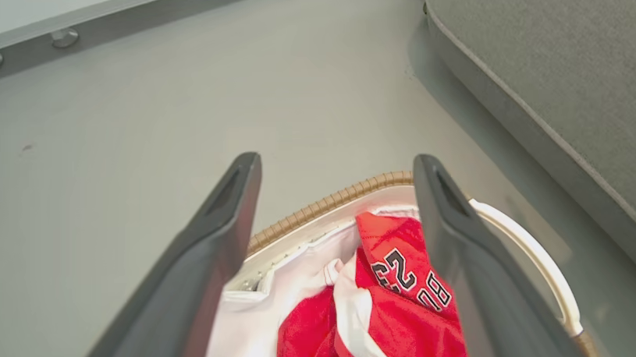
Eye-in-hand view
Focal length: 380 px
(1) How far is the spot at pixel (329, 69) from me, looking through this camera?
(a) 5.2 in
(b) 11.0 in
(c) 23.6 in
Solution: c
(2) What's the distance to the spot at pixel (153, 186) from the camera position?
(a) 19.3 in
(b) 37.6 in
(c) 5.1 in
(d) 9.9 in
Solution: a
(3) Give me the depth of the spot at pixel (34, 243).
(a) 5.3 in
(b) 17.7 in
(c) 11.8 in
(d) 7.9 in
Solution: b
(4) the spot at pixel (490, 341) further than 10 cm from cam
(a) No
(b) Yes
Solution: a
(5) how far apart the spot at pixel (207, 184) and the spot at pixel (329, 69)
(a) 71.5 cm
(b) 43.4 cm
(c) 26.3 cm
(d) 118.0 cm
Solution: c
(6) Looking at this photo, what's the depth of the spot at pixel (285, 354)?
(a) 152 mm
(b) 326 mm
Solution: b
